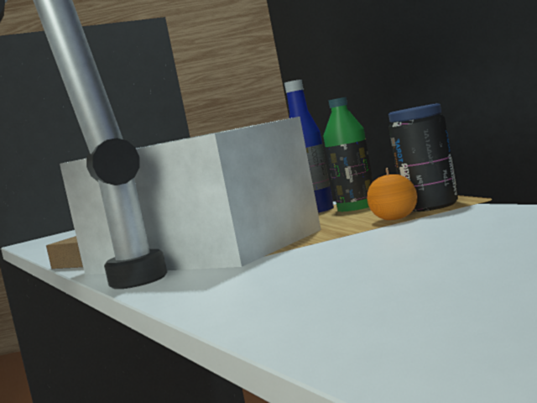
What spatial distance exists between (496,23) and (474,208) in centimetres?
51.6

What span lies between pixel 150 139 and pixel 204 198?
1000mm

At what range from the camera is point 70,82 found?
0.90 meters

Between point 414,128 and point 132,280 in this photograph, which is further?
point 414,128

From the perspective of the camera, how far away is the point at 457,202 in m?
1.08

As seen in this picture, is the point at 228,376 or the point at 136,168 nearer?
the point at 228,376

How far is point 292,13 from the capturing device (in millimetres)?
1962

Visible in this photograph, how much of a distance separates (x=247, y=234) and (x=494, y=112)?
0.71 metres

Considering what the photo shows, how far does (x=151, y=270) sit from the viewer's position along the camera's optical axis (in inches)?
36.30

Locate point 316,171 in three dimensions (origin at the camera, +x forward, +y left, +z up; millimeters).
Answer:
(1250, -83, 51)

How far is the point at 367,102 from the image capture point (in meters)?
1.76

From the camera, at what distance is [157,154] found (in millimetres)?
956

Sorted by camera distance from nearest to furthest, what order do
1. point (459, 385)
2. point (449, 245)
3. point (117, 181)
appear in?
point (459, 385) < point (449, 245) < point (117, 181)

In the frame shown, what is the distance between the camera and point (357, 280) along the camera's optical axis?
72.7 cm

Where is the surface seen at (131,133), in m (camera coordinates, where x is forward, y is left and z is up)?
(1.862, 0.353, 0.174)

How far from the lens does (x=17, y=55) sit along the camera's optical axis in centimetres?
173.0

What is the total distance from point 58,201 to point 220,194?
0.98 meters
